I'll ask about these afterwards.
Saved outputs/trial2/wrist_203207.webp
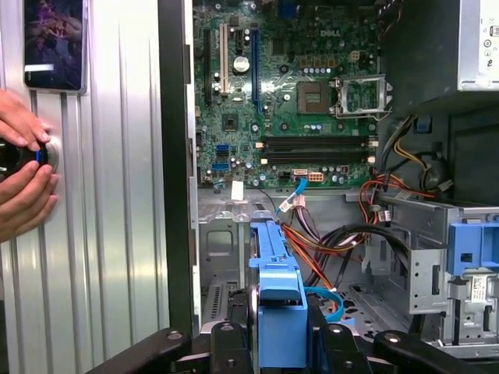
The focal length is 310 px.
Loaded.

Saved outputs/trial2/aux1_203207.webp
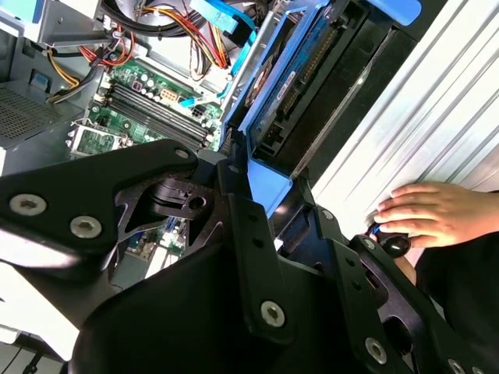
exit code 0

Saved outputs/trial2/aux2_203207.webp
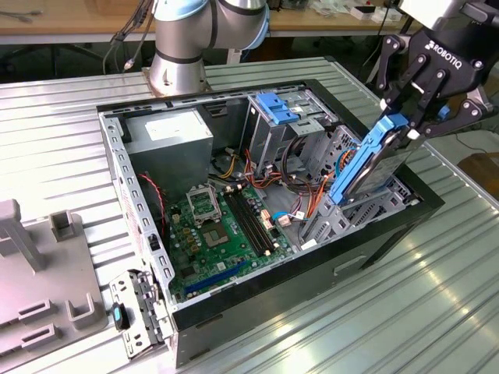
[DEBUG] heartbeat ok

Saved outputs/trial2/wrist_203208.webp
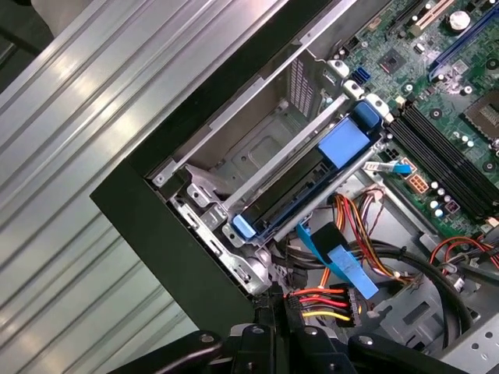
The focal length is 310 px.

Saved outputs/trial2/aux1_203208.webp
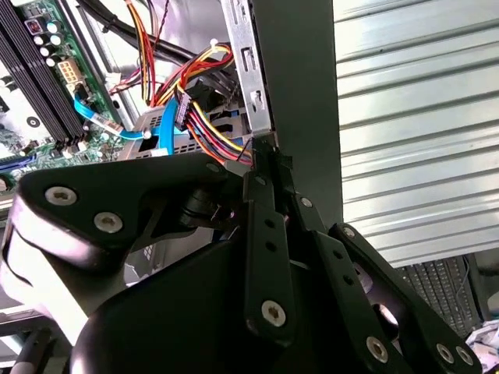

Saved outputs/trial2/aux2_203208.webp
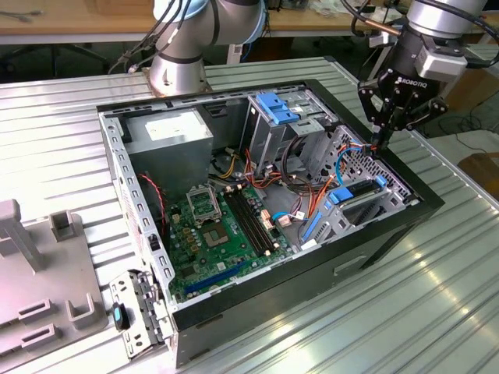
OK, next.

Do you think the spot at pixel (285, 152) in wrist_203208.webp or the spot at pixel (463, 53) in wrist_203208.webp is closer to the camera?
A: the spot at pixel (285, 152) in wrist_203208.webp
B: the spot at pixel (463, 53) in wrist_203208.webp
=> A
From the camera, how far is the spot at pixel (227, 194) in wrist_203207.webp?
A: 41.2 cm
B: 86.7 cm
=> A
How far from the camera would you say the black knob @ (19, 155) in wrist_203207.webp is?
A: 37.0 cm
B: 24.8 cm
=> A
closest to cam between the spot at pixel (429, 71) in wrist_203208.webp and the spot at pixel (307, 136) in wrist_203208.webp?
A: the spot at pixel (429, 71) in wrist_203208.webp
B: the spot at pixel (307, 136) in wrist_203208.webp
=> B
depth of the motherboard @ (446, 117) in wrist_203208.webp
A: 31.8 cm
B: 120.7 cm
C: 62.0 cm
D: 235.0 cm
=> A
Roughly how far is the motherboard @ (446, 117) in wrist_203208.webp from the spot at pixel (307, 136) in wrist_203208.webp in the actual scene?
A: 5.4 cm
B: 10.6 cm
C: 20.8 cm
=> C
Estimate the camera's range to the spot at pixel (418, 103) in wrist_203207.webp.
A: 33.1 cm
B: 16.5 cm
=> A
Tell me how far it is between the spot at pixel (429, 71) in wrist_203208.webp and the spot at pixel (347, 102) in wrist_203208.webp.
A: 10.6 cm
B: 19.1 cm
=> B
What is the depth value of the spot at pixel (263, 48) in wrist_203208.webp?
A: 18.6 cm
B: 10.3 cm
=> A
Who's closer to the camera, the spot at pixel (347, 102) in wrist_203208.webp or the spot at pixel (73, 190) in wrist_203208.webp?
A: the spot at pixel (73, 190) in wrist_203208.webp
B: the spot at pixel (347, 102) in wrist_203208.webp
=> B
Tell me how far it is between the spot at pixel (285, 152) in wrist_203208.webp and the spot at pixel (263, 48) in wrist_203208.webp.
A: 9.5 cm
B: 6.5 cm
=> B
